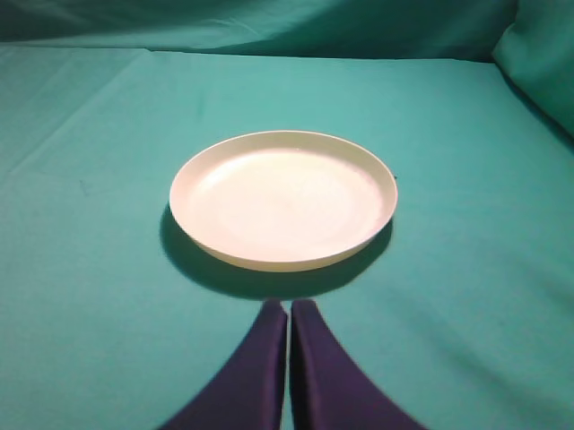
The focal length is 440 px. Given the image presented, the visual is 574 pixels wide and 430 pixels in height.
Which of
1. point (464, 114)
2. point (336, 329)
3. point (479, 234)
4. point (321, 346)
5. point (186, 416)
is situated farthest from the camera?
point (464, 114)

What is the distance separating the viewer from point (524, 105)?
1.724ft

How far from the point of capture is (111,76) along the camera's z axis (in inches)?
24.49

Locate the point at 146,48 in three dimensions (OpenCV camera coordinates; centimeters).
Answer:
(-23.1, -24.4, 71.9)

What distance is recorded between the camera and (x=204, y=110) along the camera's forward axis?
533 millimetres

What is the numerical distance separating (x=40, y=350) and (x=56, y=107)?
0.370 metres

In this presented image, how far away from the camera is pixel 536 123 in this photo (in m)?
0.491

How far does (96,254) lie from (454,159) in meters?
0.334

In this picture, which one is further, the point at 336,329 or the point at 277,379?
the point at 336,329

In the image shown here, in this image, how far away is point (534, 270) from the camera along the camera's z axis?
1.042ft

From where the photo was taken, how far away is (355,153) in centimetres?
41.2

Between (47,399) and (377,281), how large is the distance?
214 millimetres

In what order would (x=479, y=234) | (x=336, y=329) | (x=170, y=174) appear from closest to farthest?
(x=336, y=329) → (x=479, y=234) → (x=170, y=174)

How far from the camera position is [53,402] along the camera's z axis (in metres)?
0.245

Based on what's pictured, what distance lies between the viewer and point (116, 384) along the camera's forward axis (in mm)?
254

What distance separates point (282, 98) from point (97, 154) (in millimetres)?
230

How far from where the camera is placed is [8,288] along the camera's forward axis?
30.6 centimetres

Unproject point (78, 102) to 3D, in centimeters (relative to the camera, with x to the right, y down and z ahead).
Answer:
(-26.3, -12.1, 55.5)

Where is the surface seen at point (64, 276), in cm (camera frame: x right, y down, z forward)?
(-16.1, 5.5, 31.7)

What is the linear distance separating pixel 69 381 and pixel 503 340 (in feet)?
0.852

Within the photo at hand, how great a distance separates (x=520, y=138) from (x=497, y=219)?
0.486ft

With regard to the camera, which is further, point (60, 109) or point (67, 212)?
point (60, 109)
